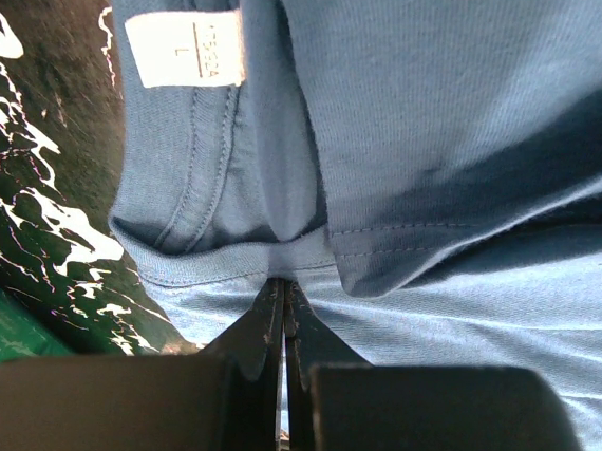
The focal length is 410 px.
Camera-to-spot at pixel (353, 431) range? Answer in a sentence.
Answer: It's 1.2 inches away.
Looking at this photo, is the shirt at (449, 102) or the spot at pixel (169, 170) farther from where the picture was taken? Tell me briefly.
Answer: the spot at pixel (169, 170)
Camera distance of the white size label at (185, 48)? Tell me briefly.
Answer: About 3.1 inches from the camera.
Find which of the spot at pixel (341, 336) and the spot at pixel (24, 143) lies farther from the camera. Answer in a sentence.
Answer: My answer is the spot at pixel (341, 336).
